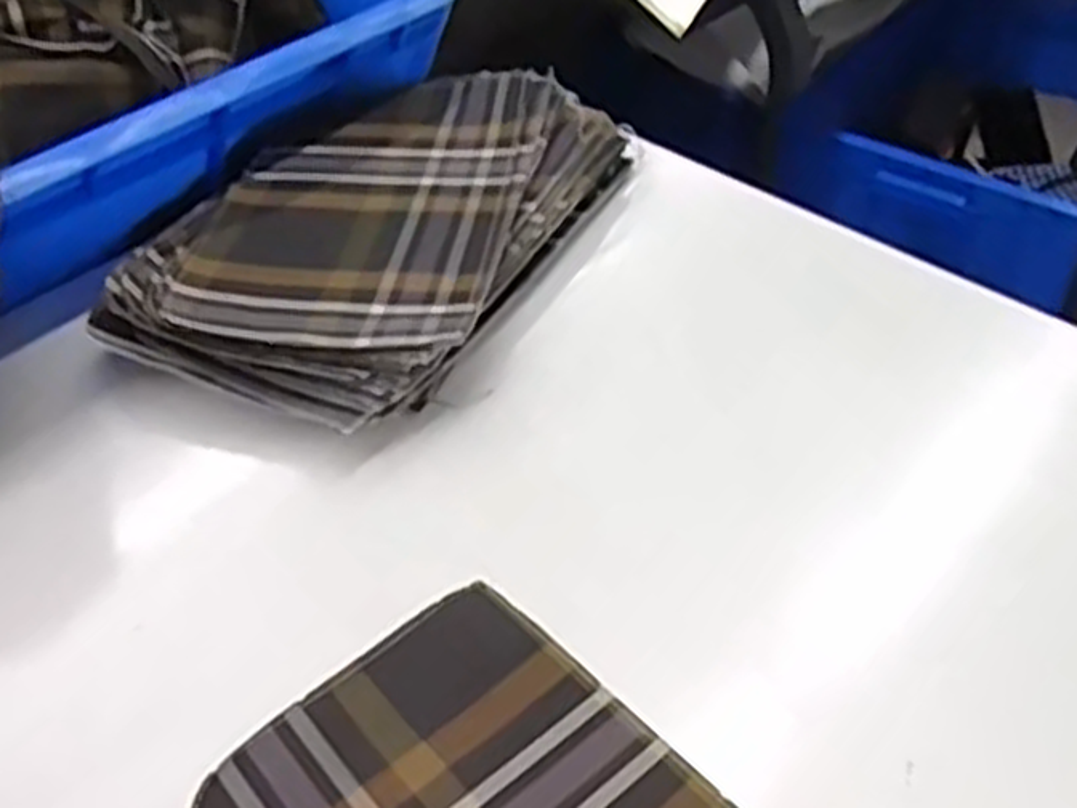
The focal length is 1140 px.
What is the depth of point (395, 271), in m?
0.573
